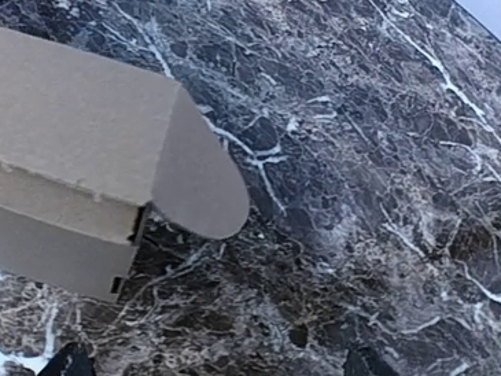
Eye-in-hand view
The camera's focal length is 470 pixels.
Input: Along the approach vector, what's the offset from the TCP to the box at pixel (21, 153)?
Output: It's 39 mm.
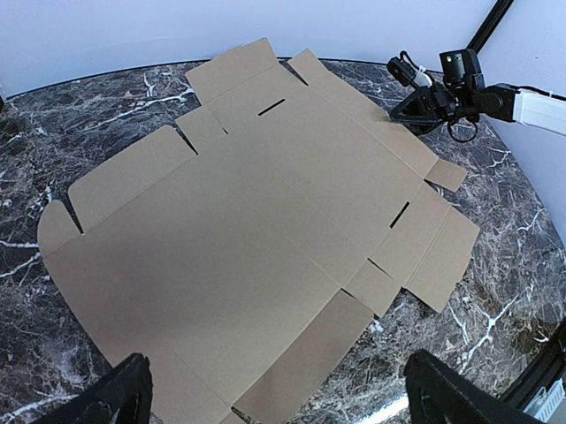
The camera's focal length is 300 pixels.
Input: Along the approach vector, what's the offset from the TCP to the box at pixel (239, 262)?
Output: It's 220 mm.
